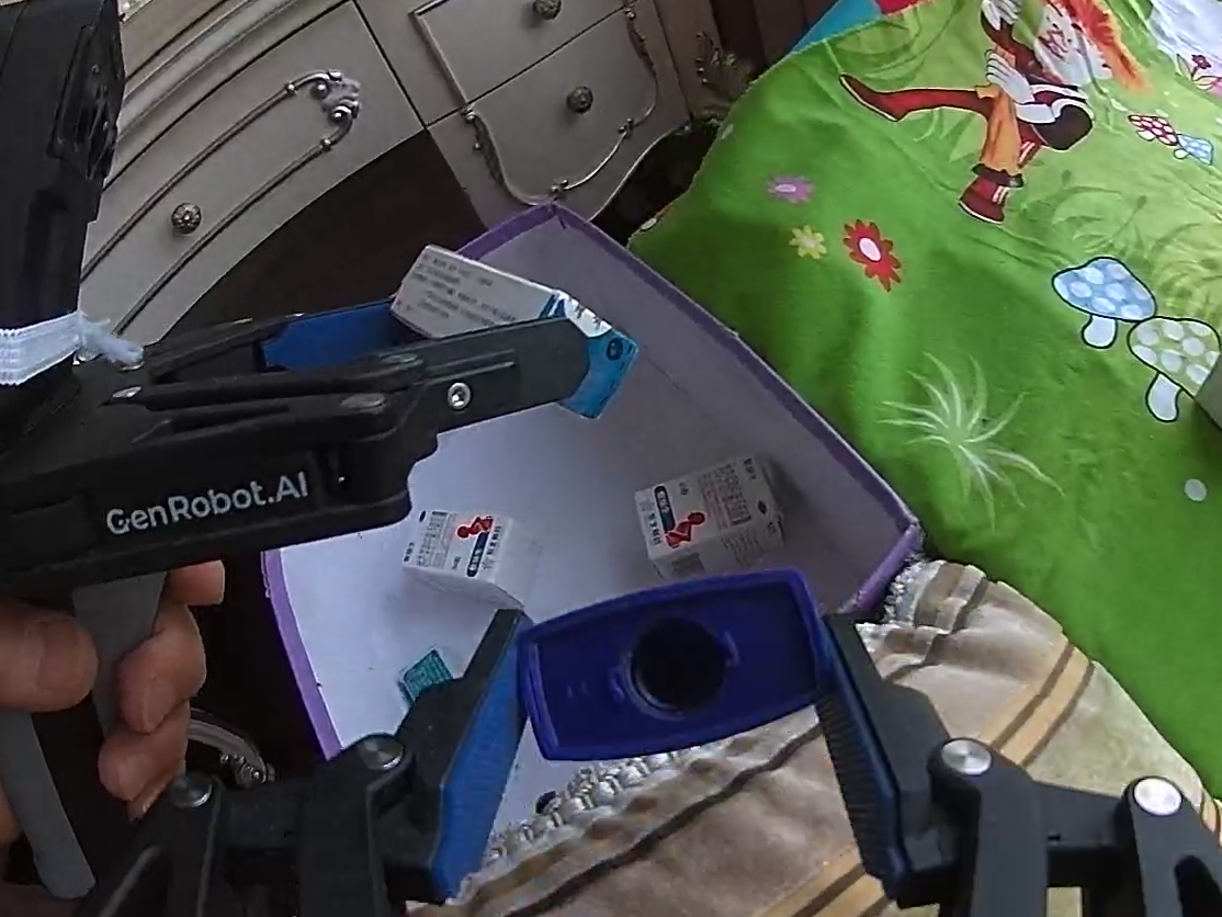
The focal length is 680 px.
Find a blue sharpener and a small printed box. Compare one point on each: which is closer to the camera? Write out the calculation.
Blue sharpener: pixel (686, 665), depth ~ 11.2 cm
Small printed box: pixel (716, 521), depth ~ 33.4 cm
Depths: 11.2 < 33.4
Answer: blue sharpener
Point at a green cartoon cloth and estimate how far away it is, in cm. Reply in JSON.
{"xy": [996, 219], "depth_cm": 30.3}
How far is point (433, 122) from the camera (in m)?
0.540
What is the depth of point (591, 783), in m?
0.166
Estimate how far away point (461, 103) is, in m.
0.538
